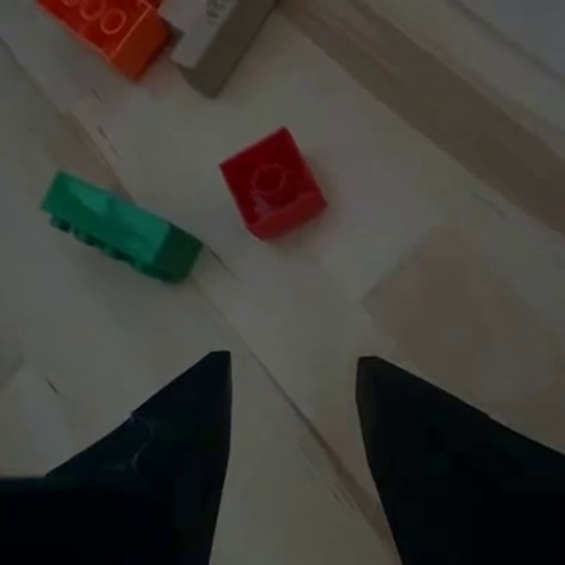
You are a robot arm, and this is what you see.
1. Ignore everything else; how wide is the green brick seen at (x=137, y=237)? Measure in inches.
0.9
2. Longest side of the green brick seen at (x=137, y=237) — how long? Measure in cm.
7.0
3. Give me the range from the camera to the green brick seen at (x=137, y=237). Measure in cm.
20.4
